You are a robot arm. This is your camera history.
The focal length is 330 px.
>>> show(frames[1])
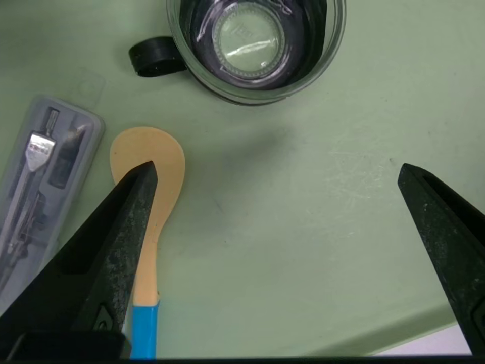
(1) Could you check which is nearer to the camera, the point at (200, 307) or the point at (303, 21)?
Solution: the point at (303, 21)
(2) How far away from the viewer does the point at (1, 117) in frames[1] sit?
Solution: 185 mm
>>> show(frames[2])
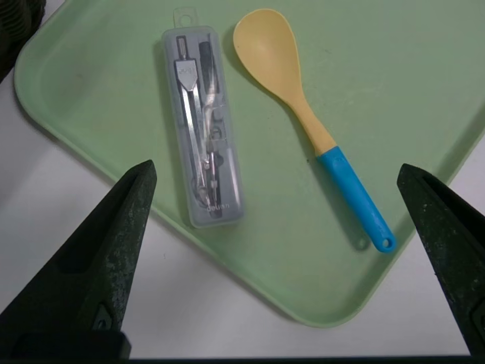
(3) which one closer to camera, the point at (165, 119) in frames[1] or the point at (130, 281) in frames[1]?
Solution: the point at (130, 281) in frames[1]
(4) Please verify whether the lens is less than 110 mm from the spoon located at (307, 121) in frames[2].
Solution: nope
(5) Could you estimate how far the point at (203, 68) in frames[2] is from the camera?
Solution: 207 mm
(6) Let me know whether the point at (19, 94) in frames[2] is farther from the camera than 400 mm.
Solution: nope
